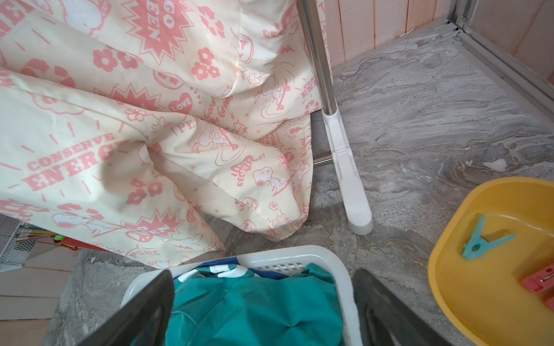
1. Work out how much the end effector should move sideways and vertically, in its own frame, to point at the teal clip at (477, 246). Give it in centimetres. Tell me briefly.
Shift 25.2cm right and 9.1cm down.
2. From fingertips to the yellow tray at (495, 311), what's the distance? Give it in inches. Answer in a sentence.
The yellow tray at (495, 311) is located 11.1in from the end effector's fingertips.
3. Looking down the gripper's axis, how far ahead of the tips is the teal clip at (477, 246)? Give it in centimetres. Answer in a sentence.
The forward distance from the fingertips along the gripper's pointing direction to the teal clip at (477, 246) is 10.8cm.
